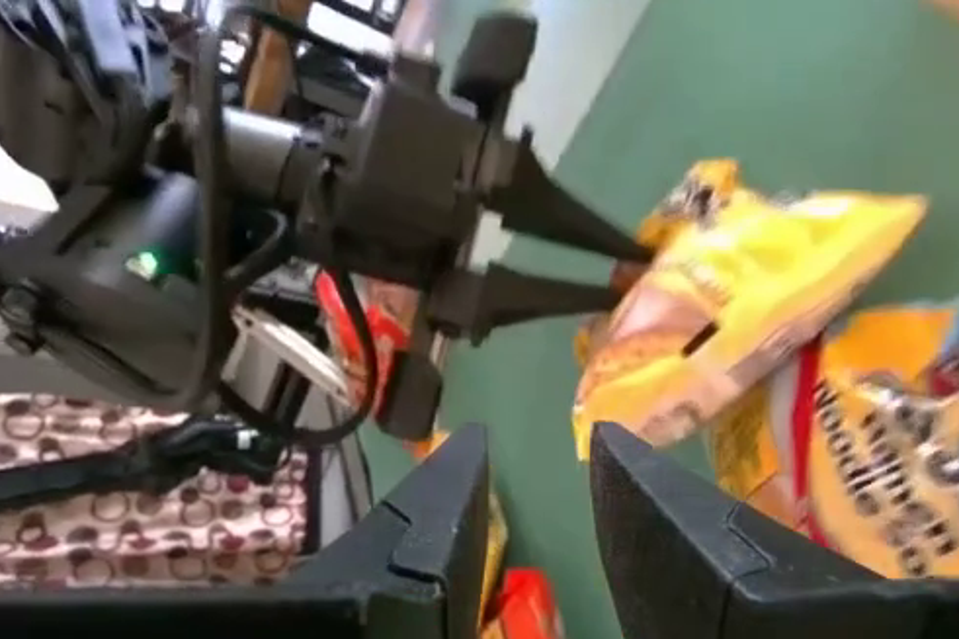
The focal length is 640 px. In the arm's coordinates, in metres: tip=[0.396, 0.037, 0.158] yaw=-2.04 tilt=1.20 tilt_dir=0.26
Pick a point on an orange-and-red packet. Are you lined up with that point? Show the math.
Orange-and-red packet: at (926, 468)
Spot straight below the gripper: (900, 512)
Gap right in the picture ≈ 0.008 m
Gap up in the picture ≈ 0.010 m
Picture right, in the arm's axes = (cos(yaw), sin(yaw)) = (cos(-2.04), sin(-2.04)) = (-0.452, -0.892)
Picture up, in the arm's axes = (-sin(yaw), cos(yaw)) = (0.892, -0.452)
Move = gap right · picture right + gap up · picture up = 0.008 · (-0.452, -0.892) + 0.010 · (0.892, -0.452) = (0.005, -0.012) m
Target = tip + move = (0.396, 0.037) + (0.005, -0.012) = (0.401, 0.025) m
Distance to move = √(0.005² + (-0.012)²) = 0.013 m
Lined up (within 0.02 m)? 0.013 < 0.02, so yes
